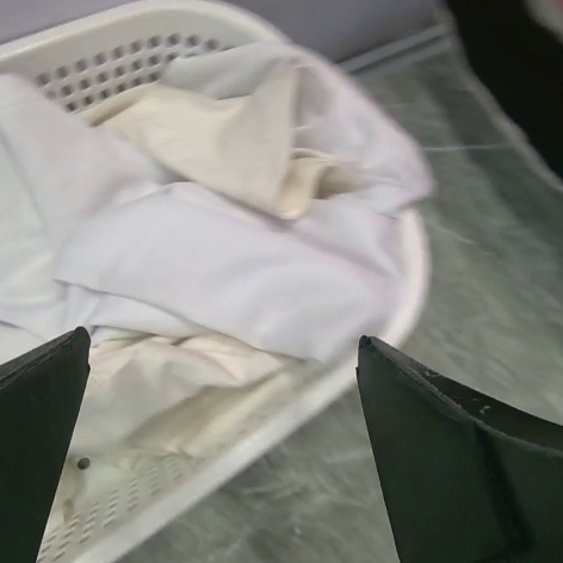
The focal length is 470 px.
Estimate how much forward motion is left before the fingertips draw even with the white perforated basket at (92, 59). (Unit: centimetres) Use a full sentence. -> Projected onto the approach axis, the distance from the fingertips to the white perforated basket at (92, 59) comes to 18.7 centimeters.
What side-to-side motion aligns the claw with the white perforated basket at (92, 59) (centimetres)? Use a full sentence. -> The side offset from the fingertips to the white perforated basket at (92, 59) works out to 8.1 centimeters to the left.
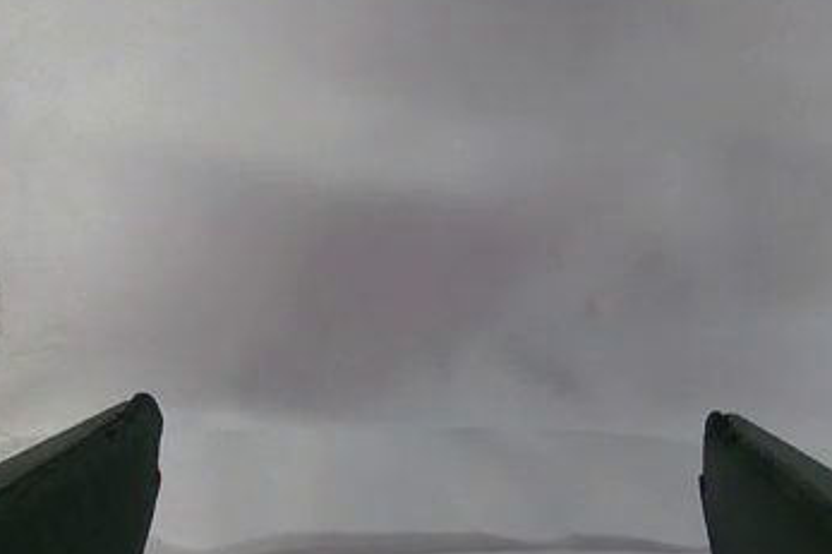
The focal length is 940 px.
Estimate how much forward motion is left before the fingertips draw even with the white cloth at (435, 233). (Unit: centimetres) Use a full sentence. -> Projected onto the approach axis, the distance from the fingertips to the white cloth at (435, 233) comes to 5.8 centimeters.
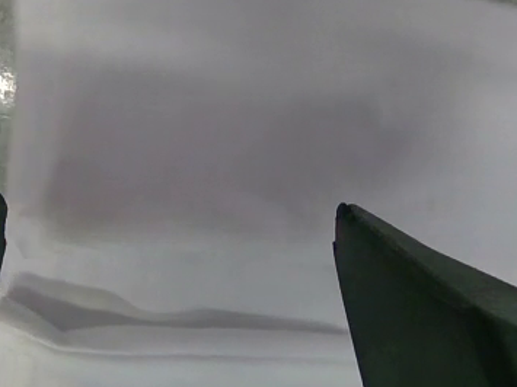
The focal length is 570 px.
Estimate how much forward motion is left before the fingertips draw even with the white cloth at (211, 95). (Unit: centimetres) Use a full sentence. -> Projected onto the approach axis, the distance from the fingertips to the white cloth at (211, 95) comes to 4.9 centimeters.
